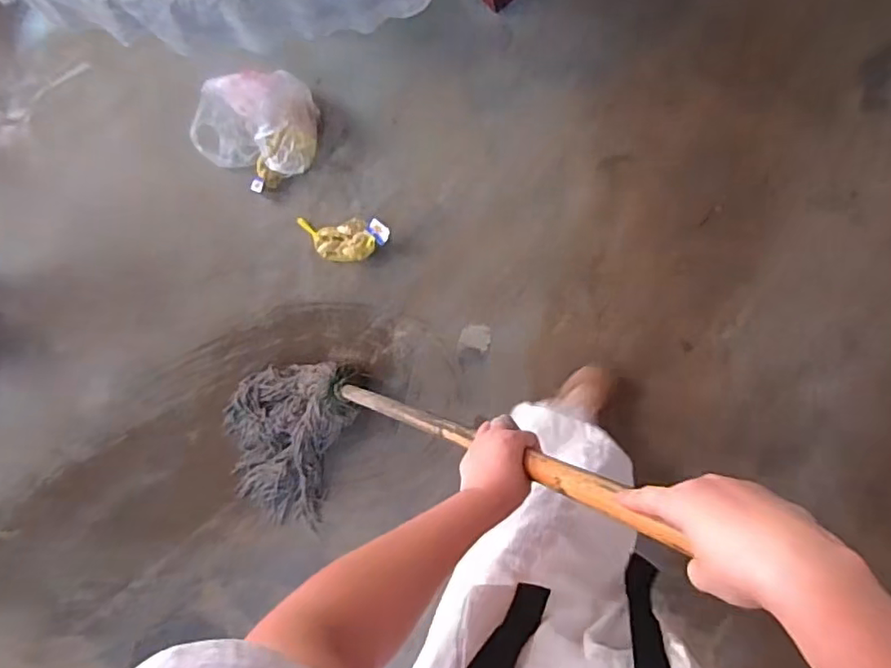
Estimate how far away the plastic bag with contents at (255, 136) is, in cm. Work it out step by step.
Edge pixels: (189, 129), (319, 129)
True size ≈ 31.6 cm
Size in pixels = 319 - 189 = 130 px
Focal length ≈ 580 px
Distance = focal length * true size / size in pixels = 580 * 31.6 / 130 = 141.0 cm
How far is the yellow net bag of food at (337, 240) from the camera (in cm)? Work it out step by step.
Edge pixels: (301, 229), (390, 229)
True size ≈ 21.6 cm
Size in pixels = 390 - 301 = 89 px
Distance = focal length * true size / size in pixels = 580 * 21.6 / 89 = 140.8 cm
